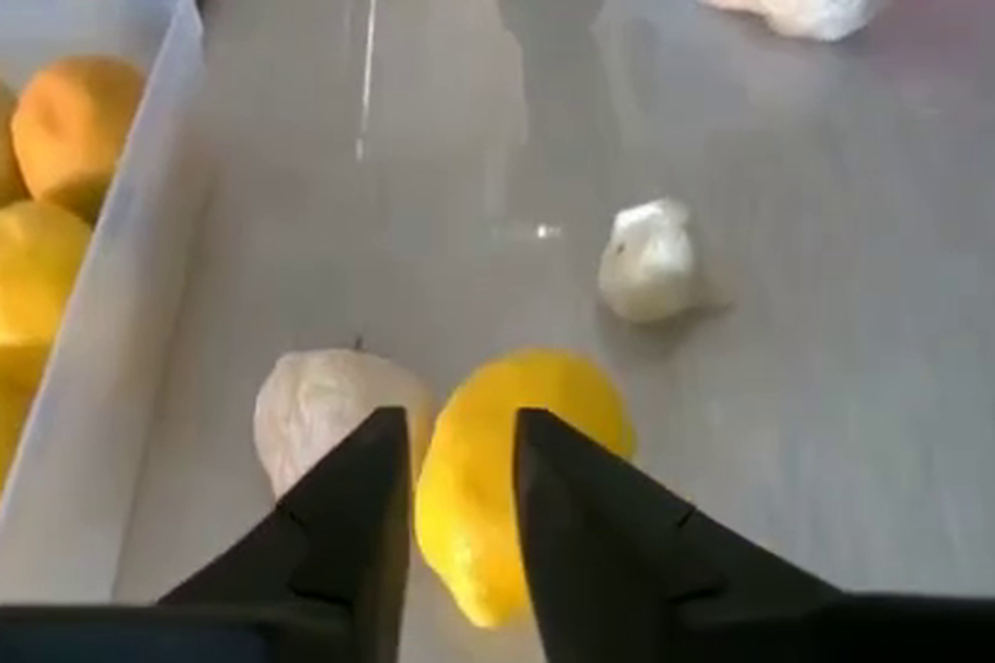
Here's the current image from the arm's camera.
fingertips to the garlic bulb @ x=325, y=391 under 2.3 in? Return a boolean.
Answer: false
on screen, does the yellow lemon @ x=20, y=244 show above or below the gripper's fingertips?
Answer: above
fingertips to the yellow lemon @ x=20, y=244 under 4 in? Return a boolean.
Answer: false
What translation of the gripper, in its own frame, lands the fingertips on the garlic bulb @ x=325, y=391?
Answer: 1.1 in left; 1.2 in down; 3.2 in forward
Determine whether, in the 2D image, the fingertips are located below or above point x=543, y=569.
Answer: above
